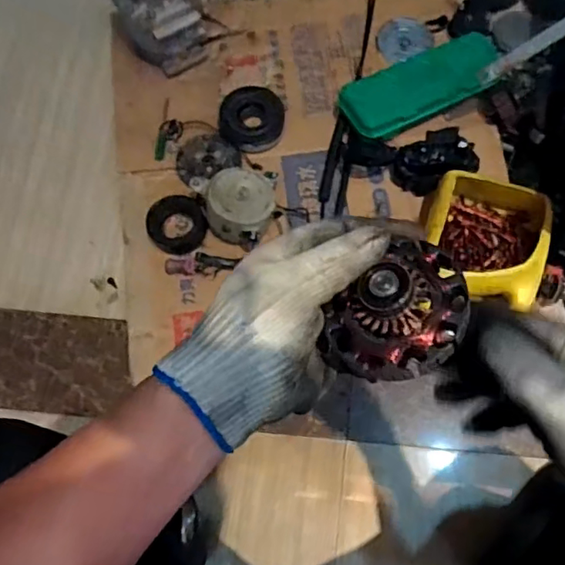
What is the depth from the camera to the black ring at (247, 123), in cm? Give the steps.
Edges: (217, 119), (284, 119)
True span across the line of sight: about 11.6 cm
Apparent span = 284 - 217 = 67 px
Focal length: about 560 px
Depth = focal length * true span / apparent span = 560 * 11.6 / 67 = 97.0 cm
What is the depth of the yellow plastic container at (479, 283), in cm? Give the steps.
Edges: (420, 217), (549, 252)
True span across the line of sight: about 20.6 cm
Apparent span = sqrt((549 - 420)^2 + (252 - 217)^2) = 134 px
Depth = focal length * true span / apparent span = 560 * 20.6 / 134 = 86.1 cm
